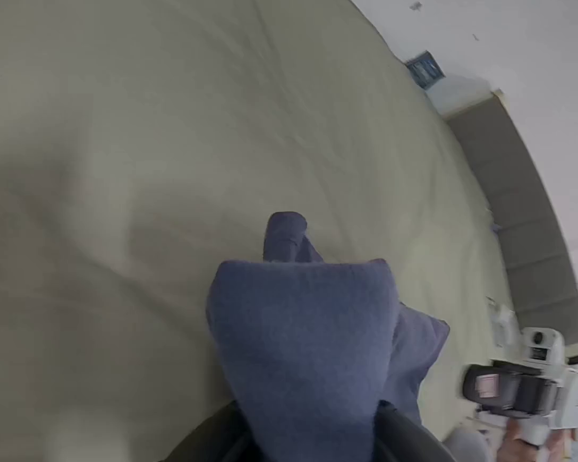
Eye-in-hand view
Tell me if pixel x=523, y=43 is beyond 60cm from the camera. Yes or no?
Yes.
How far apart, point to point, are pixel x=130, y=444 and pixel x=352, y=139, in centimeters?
My estimate is 31.8cm.
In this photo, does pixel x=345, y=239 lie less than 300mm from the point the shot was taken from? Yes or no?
Yes.
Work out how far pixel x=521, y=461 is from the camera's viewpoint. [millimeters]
190mm from the camera.
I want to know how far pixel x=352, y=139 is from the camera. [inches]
It's 12.4in away.
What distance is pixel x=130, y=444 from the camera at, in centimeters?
It's about 8.3cm away.
